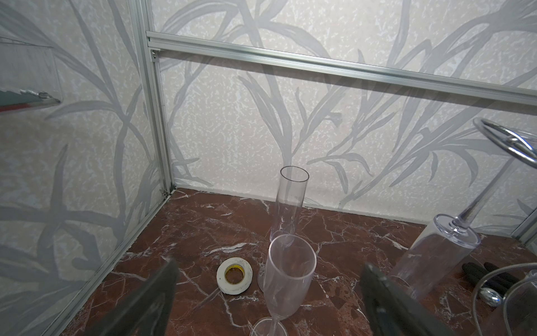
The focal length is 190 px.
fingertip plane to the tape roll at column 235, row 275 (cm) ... 20
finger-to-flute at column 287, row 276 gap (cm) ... 11
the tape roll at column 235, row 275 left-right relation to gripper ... left
